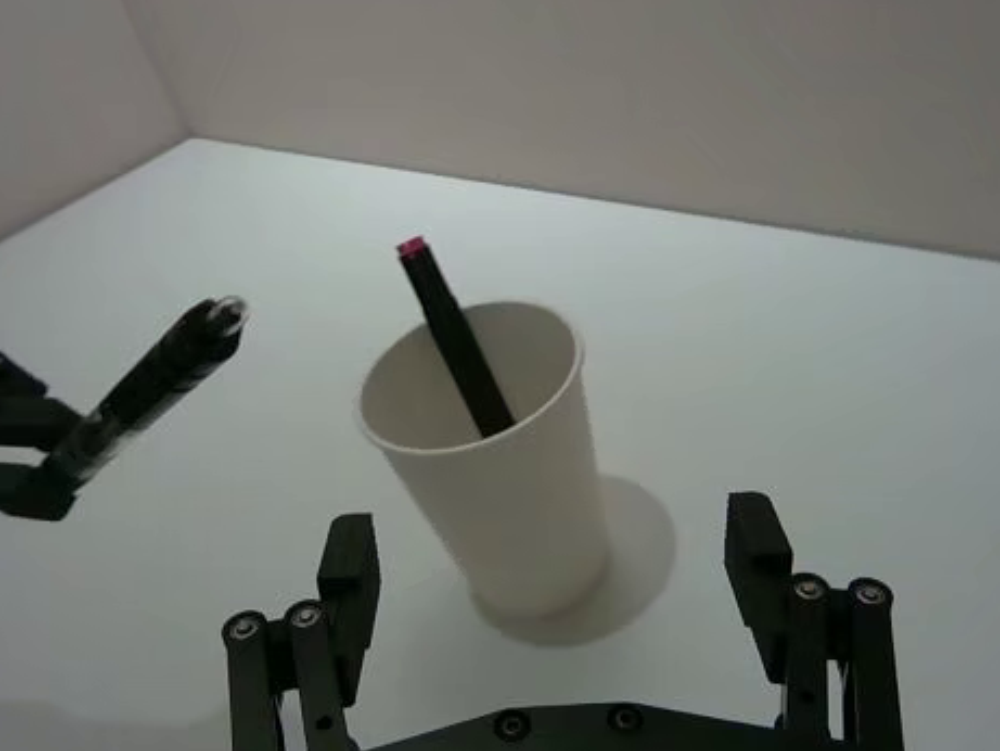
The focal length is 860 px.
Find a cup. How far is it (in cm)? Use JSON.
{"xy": [493, 454], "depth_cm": 29.1}
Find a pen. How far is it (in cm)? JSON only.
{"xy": [168, 363], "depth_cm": 16.8}
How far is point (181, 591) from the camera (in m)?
0.44
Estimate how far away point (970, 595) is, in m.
0.33
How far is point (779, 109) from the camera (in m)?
0.51
